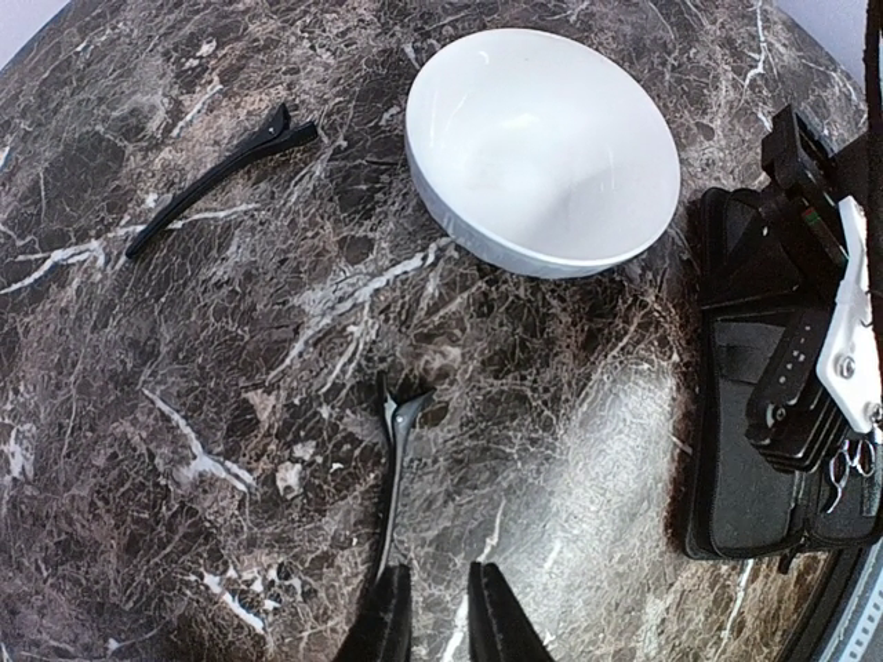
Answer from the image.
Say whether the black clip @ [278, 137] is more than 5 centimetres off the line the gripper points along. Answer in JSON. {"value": true}
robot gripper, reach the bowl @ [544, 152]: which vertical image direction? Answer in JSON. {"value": "up"}
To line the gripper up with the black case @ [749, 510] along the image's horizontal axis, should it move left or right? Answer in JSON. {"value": "right"}
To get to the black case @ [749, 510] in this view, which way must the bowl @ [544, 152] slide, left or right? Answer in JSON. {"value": "right"}
